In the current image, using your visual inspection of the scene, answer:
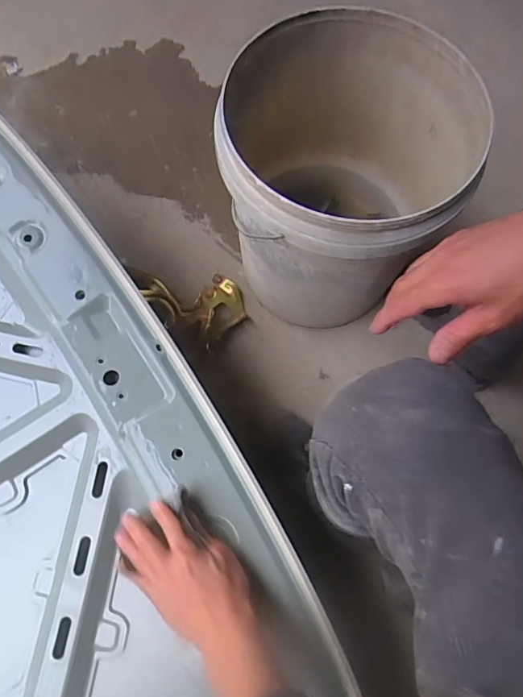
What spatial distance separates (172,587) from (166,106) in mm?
875

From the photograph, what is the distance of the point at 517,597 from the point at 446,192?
523 millimetres

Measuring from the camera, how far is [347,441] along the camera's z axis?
33.3 cm

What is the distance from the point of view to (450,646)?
31.4cm

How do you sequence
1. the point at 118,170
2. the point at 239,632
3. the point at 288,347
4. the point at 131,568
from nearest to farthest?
the point at 239,632
the point at 131,568
the point at 288,347
the point at 118,170

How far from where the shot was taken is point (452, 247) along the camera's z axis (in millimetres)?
334

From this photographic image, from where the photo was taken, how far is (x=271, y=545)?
49.5 centimetres

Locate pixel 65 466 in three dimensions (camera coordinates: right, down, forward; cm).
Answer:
(-22.9, 13.8, 54.2)

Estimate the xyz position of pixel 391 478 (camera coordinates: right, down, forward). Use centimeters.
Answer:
(8.7, 8.8, 31.4)

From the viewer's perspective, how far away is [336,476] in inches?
13.67

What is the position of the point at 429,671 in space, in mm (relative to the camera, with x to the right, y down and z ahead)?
(118, 227, 327)

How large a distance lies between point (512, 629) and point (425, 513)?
0.329 feet

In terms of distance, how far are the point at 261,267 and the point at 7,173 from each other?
1.151ft

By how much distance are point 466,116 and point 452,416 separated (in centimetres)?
44.9

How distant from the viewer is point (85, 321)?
558 millimetres

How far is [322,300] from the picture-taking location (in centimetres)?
69.2

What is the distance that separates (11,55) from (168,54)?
1.128 ft

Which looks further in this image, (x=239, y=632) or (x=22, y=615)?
(x=22, y=615)

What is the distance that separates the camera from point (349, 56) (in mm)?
624

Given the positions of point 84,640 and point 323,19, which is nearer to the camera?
point 84,640

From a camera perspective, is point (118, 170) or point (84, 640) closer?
point (84, 640)

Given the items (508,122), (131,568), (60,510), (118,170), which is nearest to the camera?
(131,568)

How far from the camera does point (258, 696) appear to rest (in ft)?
1.171
